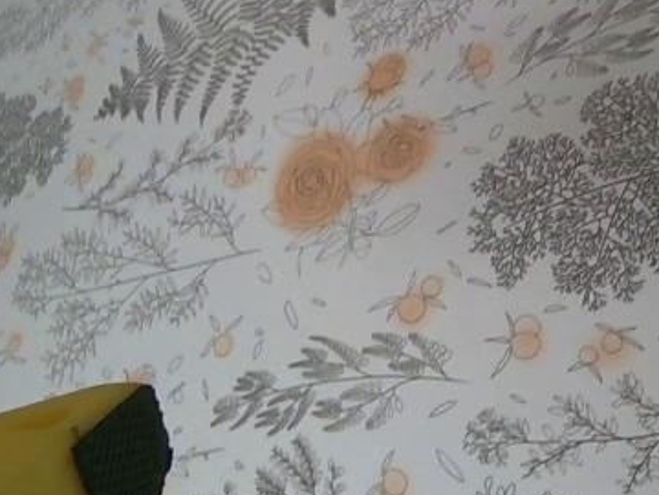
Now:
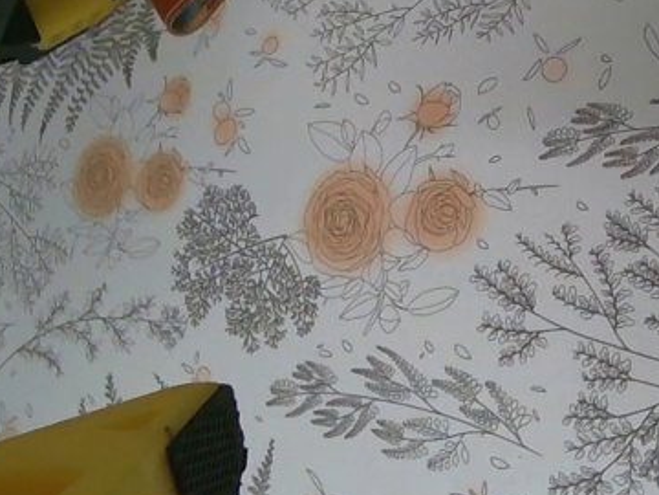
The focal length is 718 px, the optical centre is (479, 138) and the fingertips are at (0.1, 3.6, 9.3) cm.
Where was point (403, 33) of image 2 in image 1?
[116, 324]
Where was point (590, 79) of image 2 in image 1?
[247, 351]
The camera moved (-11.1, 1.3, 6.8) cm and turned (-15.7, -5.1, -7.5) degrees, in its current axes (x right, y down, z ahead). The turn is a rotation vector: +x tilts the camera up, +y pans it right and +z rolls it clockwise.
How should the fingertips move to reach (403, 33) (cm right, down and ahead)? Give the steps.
Same point in image 1: (116, 324)
Lens distortion: small
Without the rotation = (116, 324) rotated by (15.7, 5.1, 7.5) degrees = (193, 79)
Shift in x = 193 - 403 = -210 px
Pixels from centre = 193 - 479 = -286 px
Depth = (focal length * move right - pixels from centre * move ahead) / shift = (718 * (-11.1) - (-286) * 6.8) / (-210) = (-7969.8 - (-1944.8)) / (-210) = -6025 / (-210) = 28.7 cm
Right of the camera = (x - centre x) * depth / focal length = (403 - 479) * 28.7 / 718 = -3.0 cm
Down from the camera = (y - centre y) * depth / focal length = (33 - 138) * 28.7 / 718 = -4.2 cm
From the fingertips = (right, down, depth) - fingertips = (-3.0, -4.2, 28.7) - (0.1, 3.6, 9.3) = (-3.1, -7.8, 19.4) cm
Between the fingers? no
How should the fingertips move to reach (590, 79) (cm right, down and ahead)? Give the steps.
Same point in image 1: (247, 351)
Lens distortion: small
Without the rotation = (247, 351) rotated by (15.7, 5.1, 7.5) degrees = (311, 120)
Shift in x = 311 - 590 = -279 px
Pixels from centre = 311 - 479 = -168 px
Depth = (focal length * move right - pixels from centre * move ahead) / shift = (718 * (-11.1) - (-168) * 6.8) / (-279) = (-7969.8 - (-1142.4)) / (-279) = -6827.4 / (-279) = 24.5 cm
Right of the camera = (x - centre x) * depth / focal length = (590 - 479) * 24.5 / 718 = 3.8 cm
Down from the camera = (y - centre y) * depth / focal length = (79 - 138) * 24.5 / 718 = -2.0 cm
From the fingertips = (right, down, depth) - fingertips = (3.8, -2.0, 24.5) - (0.1, 3.6, 9.3) = (3.7, -5.6, 15.2) cm
Between the fingers? no
